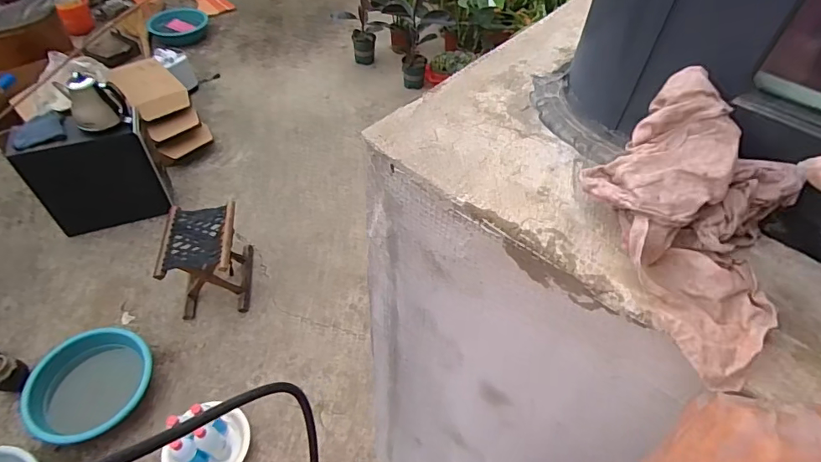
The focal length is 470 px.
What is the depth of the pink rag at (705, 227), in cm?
27.3
